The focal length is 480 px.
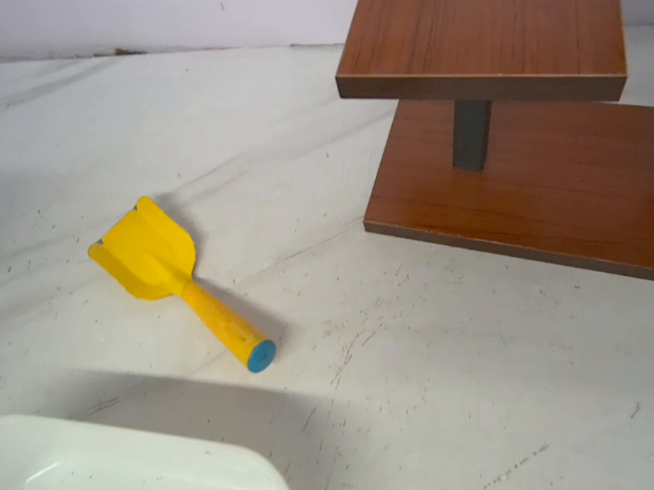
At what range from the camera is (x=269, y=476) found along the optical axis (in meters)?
0.267

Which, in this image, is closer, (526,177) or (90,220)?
(526,177)

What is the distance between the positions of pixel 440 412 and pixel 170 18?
50.1cm

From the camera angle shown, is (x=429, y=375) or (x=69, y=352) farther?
(x=69, y=352)

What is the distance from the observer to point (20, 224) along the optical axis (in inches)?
20.01

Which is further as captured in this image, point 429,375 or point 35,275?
point 35,275

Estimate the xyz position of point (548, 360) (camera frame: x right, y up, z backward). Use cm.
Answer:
(15.7, -7.6, -32.5)

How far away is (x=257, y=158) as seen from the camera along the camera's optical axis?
48.3 cm

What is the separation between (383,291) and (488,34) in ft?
0.624

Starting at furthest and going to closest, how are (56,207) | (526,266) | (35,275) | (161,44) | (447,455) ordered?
1. (161,44)
2. (56,207)
3. (35,275)
4. (526,266)
5. (447,455)

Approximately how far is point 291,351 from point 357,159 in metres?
0.183

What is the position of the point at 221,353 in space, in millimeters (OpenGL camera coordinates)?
(-83, -82, -384)

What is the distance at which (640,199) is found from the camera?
352mm

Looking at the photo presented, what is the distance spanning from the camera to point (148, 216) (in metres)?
0.448

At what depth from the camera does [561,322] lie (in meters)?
0.336

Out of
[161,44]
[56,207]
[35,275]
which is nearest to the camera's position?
[35,275]

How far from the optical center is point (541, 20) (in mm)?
258

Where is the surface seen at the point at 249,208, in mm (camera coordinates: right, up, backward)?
(-71, 31, -454)

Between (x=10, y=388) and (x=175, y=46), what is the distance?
0.397 m

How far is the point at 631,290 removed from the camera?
1.101 feet

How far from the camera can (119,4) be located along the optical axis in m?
0.568

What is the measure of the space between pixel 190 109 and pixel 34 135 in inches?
7.60

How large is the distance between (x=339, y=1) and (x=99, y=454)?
44.7cm
